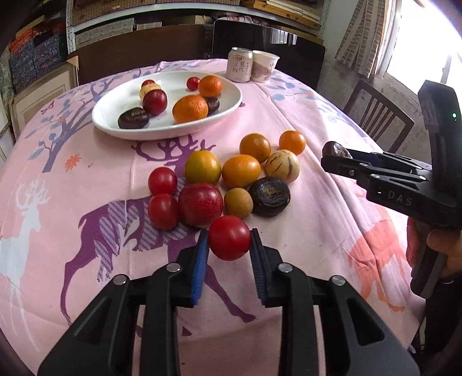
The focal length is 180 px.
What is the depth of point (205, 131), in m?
0.242
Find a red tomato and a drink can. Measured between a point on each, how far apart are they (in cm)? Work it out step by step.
Red tomato: pixel (229, 238), depth ≈ 10.5 cm
Drink can: pixel (239, 64), depth ≈ 35.3 cm
Difference in the image plane ≈ 33.5 cm
Depth difference = 35.3 − 10.5 = 24.8 cm
Distance = √(difference in the image plane² + depth difference²) = √(33.5² + 24.8²) = 41.7 cm
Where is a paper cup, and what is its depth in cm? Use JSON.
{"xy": [264, 67], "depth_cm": 36.9}
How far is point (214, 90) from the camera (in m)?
0.282
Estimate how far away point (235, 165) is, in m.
0.169
